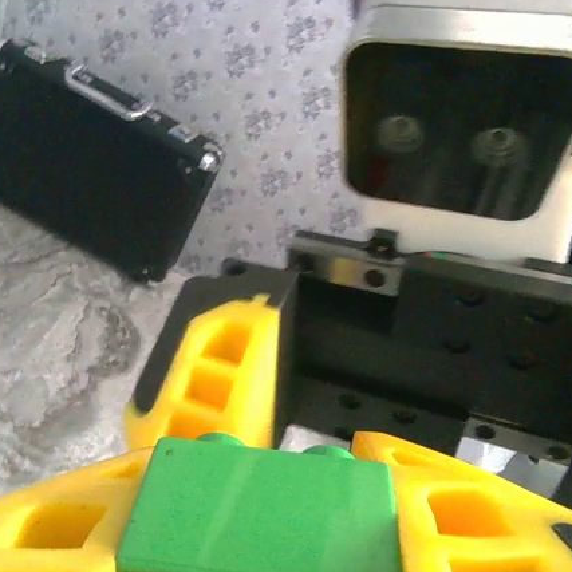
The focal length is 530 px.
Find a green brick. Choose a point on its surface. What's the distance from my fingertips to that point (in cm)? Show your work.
Where the fingertips would meet: pixel (252, 471), depth ≈ 9.3 cm
Green brick: pixel (259, 521), depth ≈ 5.8 cm
Ahead = object depth - fingertip depth = 5.8 - 9.3 = -3.5 cm
Right of the fingertips ≈ 0.0 cm
Down from the fingertips ≈ -0.8 cm
Straight-line distance = √(ahead² + right² + down²) = √((-3.5)² + 0.0² + (-0.8)²) = 3.6 cm
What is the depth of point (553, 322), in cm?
12.3
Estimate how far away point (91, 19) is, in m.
0.722
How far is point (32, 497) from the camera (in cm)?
6.8
